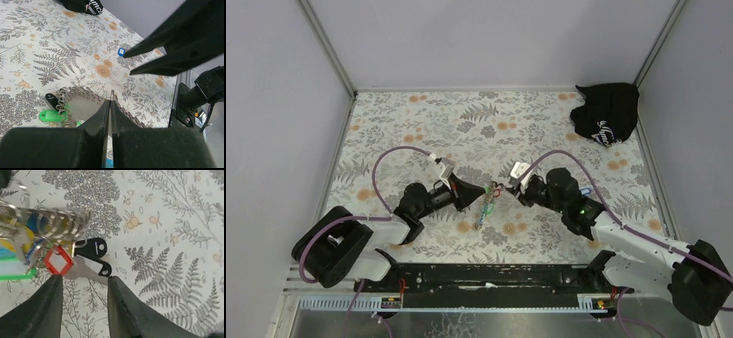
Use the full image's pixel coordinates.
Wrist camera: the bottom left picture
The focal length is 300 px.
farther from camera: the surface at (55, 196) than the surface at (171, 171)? No.
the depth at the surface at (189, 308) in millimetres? Around 331 millimetres.
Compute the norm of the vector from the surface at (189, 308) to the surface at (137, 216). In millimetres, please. Around 115 millimetres.
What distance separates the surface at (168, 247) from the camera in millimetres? Around 346 millimetres.
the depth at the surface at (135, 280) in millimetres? Around 320 millimetres.
